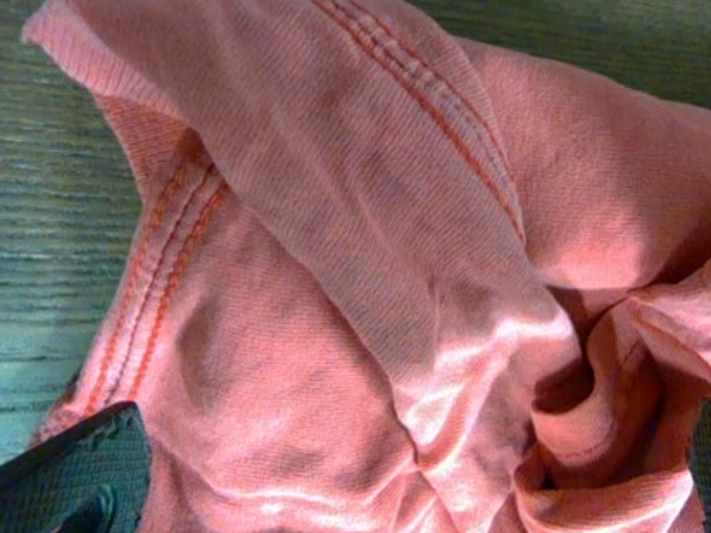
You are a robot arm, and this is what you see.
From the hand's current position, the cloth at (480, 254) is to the right.
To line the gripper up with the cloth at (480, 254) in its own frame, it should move 1.0cm right and 2.9cm up.
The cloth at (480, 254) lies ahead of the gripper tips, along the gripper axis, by 1.0cm.
